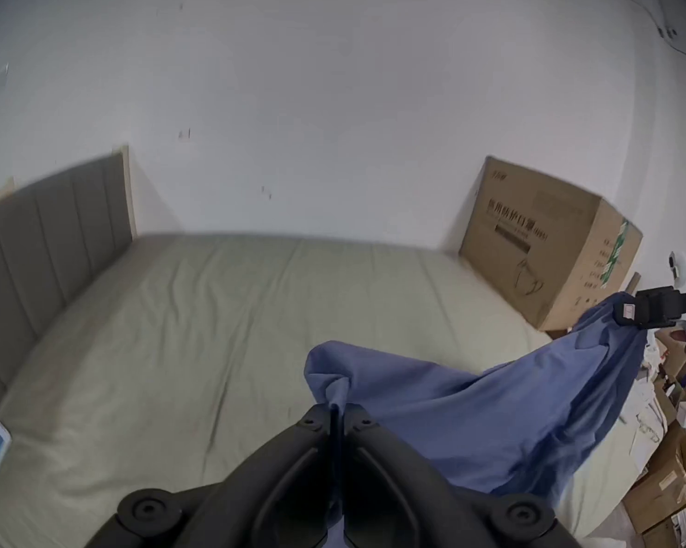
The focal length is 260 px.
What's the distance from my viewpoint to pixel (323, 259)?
35.4 inches.
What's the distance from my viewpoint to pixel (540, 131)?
38.2 inches.
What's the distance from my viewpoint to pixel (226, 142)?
33.0 inches.
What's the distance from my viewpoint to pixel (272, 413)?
14.9 inches.
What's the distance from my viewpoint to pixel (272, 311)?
24.0 inches.
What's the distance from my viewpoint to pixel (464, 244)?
47.7 inches.
